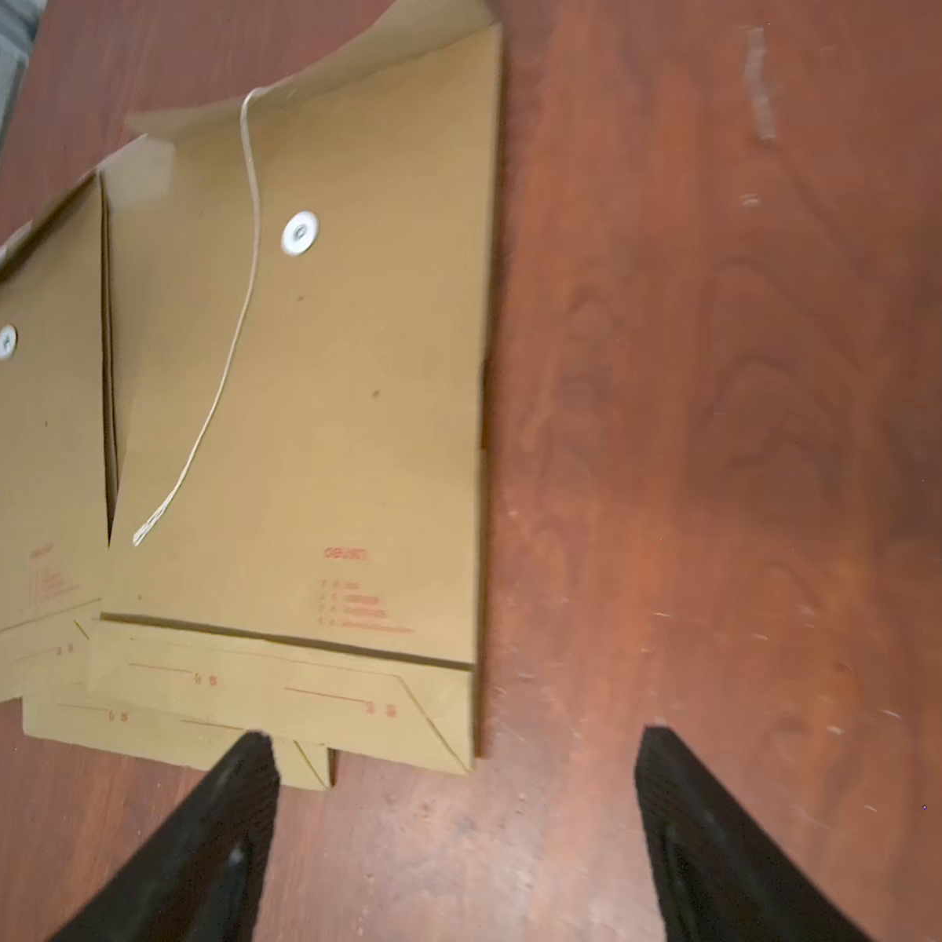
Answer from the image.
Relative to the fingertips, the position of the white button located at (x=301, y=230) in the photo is higher.
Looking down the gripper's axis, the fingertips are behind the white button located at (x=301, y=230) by 261 mm.
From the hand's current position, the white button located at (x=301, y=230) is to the left.
